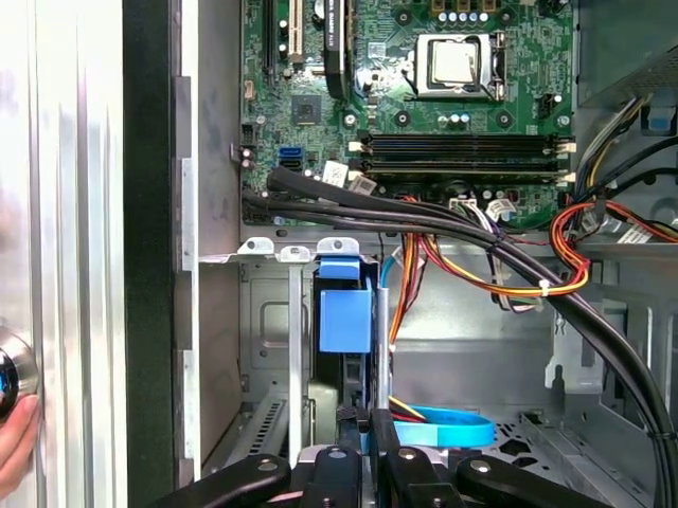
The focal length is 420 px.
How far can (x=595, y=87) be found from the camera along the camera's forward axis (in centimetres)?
29.4

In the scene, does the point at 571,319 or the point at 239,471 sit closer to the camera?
the point at 239,471

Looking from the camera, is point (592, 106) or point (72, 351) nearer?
point (592, 106)

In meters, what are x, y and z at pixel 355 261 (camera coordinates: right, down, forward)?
(0.007, 0.001, 0.173)

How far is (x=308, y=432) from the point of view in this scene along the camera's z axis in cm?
18.2

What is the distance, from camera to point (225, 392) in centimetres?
27.7

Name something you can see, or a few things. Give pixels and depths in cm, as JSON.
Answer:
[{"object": "disk", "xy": [346, 315], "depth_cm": 17.4}, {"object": "motherboard", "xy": [424, 95], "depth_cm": 30.5}]

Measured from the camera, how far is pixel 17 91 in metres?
0.334

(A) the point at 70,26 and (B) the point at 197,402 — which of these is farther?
(A) the point at 70,26

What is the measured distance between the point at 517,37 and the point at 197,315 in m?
0.299

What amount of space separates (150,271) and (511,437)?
0.271 meters

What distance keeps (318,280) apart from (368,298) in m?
0.022

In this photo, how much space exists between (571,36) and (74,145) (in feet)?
1.290

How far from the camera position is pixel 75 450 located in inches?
13.45

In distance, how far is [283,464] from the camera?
0.105m

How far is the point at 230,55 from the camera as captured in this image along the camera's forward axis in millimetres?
291

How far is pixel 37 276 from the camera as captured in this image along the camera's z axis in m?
0.338

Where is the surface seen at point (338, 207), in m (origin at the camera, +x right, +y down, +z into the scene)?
(-0.001, -0.030, 0.244)
